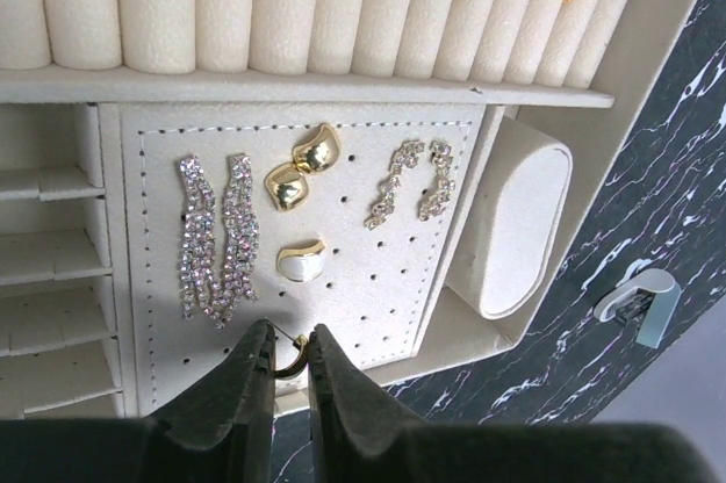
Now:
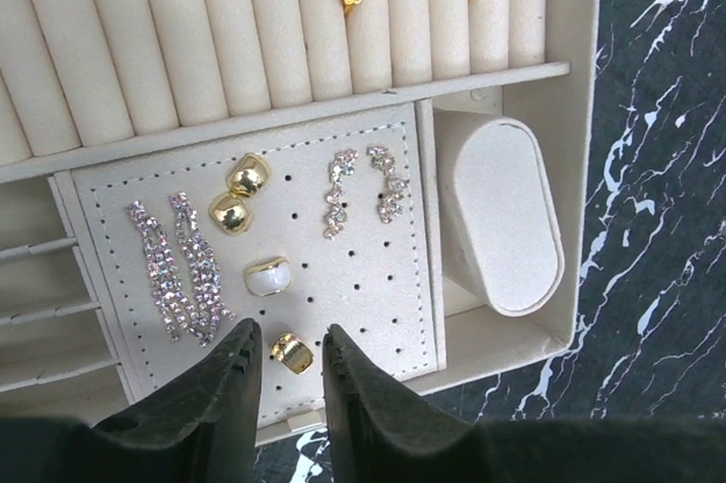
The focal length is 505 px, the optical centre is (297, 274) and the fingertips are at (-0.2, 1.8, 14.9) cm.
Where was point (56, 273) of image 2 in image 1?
[39, 219]
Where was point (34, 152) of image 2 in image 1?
[56, 58]
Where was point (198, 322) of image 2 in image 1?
[219, 301]
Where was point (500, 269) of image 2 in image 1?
[497, 278]
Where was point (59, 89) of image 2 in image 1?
out of view
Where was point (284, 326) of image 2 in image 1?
[299, 309]
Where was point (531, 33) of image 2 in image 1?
[592, 57]
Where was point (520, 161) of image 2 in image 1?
[553, 186]
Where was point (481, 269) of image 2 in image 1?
[484, 277]
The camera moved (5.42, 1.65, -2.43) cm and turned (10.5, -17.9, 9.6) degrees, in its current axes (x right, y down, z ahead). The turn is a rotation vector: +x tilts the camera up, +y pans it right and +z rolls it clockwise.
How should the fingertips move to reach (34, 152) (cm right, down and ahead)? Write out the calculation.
In image 1: (56, 58)
Lens distortion: small
Corrected for the turn = (56, 58) rotated by (-10.5, 17.9, -9.6) degrees = (216, 200)
Disparity in x = 216 - 34 = 182 px
Pixels from centre = 216 - 297 = -81 px
Depth = (focal length * move right - pixels from centre * move ahead) / disparity = (505 * 5.42 - (-81) * (-2.43)) / 182 = (2737.1 - 196.83) / 182 = 2540.27 / 182 = 14.0 cm
Right of the camera = (x - centre x) * depth / focal length = (34 - 297) * 14.0 / 505 = -7.3 cm
Down from the camera = (y - centre y) * depth / focal length = (152 - 274) * 14.0 / 505 = -3.4 cm
From the fingertips = (right, down, depth) - fingertips = (-7.3, -3.4, 14.0) - (-0.2, 1.8, 14.9) = (-7.1, -5.2, -0.9) cm
Between the fingers? no
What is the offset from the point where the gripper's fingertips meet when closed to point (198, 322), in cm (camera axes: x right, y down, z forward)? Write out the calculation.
In image 1: (219, 301)
Lens distortion: small
Corrected for the turn = (219, 301) rotated by (-10.5, 17.9, -9.6) degrees = (392, 396)
Disparity in x = 392 - 198 = 194 px
Pixels from centre = 392 - 297 = 95 px
Depth = (focal length * move right - pixels from centre * move ahead) / disparity = (505 * 5.42 - 95 * (-2.43)) / 194 = (2737.1 - (-230.85)) / 194 = 2967.95 / 194 = 15.3 cm
Right of the camera = (x - centre x) * depth / focal length = (198 - 297) * 15.3 / 505 = -3.0 cm
Down from the camera = (y - centre y) * depth / focal length = (322 - 274) * 15.3 / 505 = 1.5 cm
From the fingertips = (right, down, depth) - fingertips = (-3.0, 1.5, 15.3) - (-0.2, 1.8, 14.9) = (-2.8, -0.3, 0.4) cm
Between the fingers? maybe
